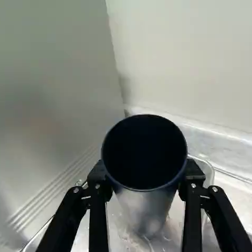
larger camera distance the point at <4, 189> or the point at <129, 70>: The point at <129, 70>.
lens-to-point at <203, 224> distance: 20.4 centimeters.
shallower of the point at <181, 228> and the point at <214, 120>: The point at <181, 228>.
